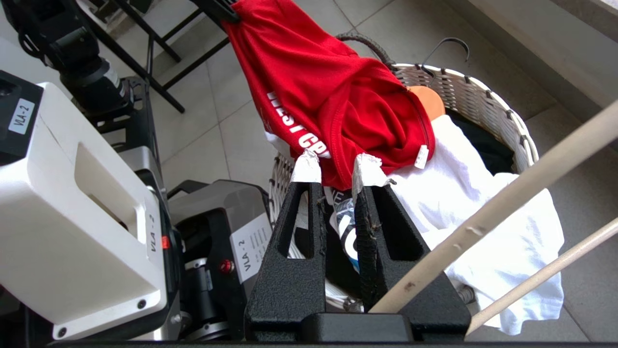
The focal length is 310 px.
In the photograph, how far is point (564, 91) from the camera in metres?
0.620

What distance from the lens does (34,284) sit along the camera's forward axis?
308 mm

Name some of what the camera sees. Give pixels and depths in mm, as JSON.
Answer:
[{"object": "dark garment", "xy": [482, 140], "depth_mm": 422}]

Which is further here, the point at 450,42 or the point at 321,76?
the point at 450,42

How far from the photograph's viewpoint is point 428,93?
1.409ft

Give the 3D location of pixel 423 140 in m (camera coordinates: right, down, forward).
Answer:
(0.138, -0.042, 0.385)

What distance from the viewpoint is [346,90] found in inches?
14.42

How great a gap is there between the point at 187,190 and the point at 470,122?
664 millimetres

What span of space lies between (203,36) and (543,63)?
4.850 feet

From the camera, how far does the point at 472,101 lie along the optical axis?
16.73 inches

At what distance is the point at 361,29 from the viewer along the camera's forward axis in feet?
3.466

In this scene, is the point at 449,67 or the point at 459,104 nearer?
the point at 459,104

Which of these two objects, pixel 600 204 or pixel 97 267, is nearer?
pixel 97 267

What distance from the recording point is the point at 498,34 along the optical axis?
72.1cm

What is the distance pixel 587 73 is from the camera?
526 millimetres

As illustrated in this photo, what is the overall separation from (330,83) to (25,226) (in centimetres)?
31.4

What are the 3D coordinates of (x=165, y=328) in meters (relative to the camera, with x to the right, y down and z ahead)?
(-0.180, 0.189, 0.381)

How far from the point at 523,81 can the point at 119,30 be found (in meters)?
1.949
